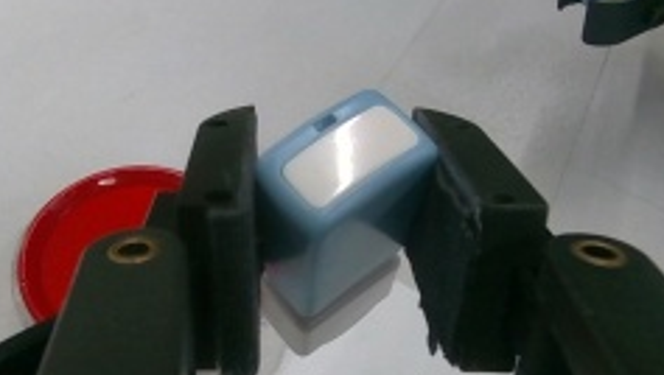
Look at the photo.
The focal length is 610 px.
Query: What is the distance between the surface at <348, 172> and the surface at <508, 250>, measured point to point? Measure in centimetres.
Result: About 2.5 centimetres.
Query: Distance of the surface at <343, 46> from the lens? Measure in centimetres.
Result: About 30.9 centimetres.
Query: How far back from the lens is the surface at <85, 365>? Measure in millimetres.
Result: About 54 millimetres.
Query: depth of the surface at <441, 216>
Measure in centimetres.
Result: About 9.0 centimetres.
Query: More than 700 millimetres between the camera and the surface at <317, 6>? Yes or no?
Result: No.
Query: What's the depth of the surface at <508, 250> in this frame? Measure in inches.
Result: About 3.2 inches.
